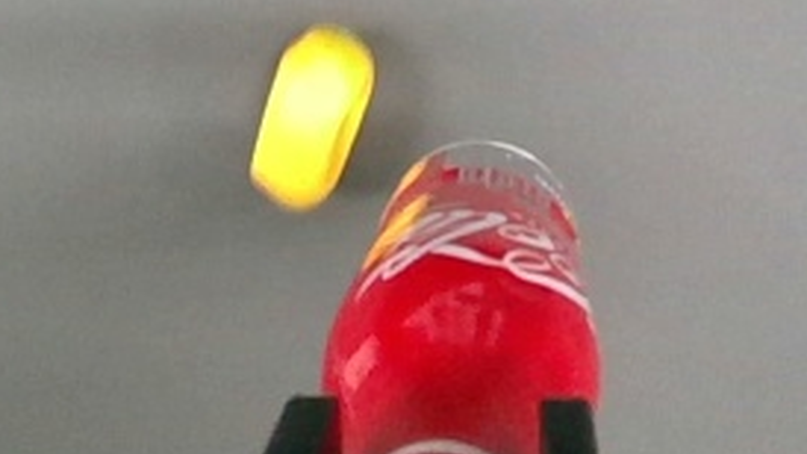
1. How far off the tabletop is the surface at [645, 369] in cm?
About 0.0 centimeters.
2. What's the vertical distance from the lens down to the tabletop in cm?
About 51.7 centimeters.
